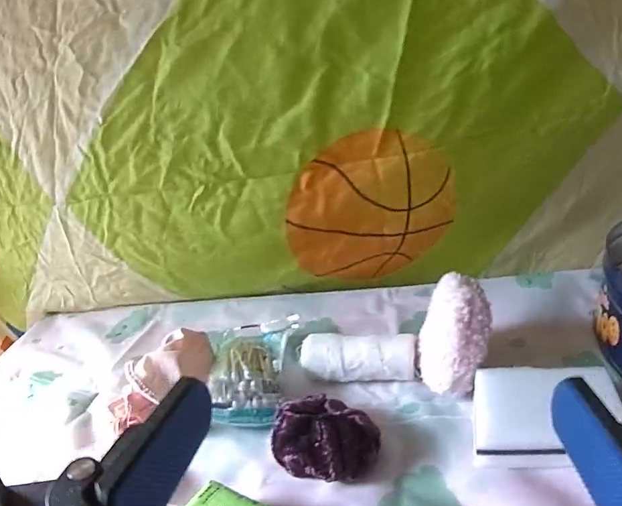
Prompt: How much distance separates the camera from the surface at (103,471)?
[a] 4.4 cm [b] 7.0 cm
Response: b

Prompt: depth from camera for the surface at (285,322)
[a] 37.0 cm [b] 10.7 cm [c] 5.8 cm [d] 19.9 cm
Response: a

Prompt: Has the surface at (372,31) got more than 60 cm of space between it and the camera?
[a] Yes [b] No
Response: b

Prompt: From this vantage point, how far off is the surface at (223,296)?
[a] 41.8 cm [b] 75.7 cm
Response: a

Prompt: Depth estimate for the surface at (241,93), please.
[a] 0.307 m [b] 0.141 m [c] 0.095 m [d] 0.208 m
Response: a

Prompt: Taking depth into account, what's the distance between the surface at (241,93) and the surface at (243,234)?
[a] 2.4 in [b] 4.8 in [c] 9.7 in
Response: b

